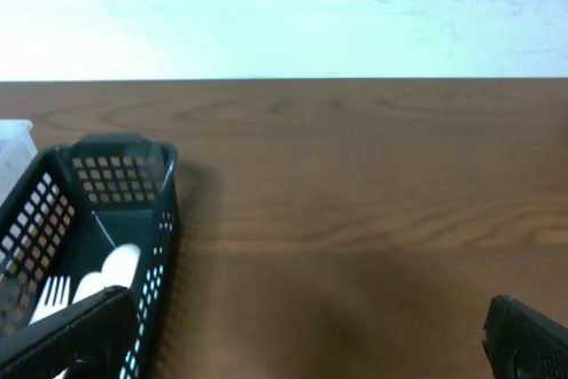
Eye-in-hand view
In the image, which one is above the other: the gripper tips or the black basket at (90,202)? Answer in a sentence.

The black basket at (90,202) appears above the gripper tips in the image.

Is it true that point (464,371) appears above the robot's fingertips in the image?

No.

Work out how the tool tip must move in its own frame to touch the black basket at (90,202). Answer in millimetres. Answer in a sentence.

It's 232 millimetres to the left, 109 millimetres down and 274 millimetres forward.

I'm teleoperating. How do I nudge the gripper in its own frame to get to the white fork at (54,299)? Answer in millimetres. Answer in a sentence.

Using the gripper's own axes, the move from the fingertips to the white fork at (54,299) is 222 millimetres to the left, 153 millimetres down and 178 millimetres forward.

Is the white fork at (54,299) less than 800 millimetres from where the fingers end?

yes

